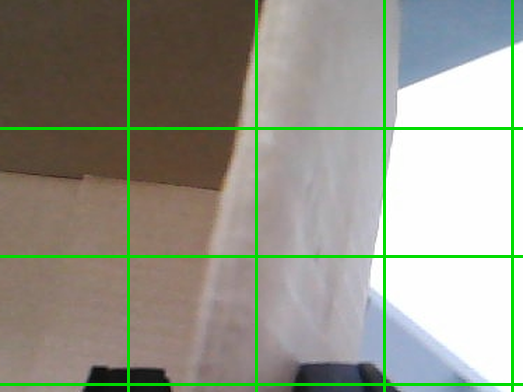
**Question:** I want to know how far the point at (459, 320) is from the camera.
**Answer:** 67.6 cm

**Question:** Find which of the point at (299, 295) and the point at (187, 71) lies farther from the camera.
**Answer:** The point at (187, 71)

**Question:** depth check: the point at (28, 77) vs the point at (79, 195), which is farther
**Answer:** The point at (79, 195)

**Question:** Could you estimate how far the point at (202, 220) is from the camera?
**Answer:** 33.5 cm

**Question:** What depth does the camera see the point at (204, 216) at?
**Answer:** 33.7 cm

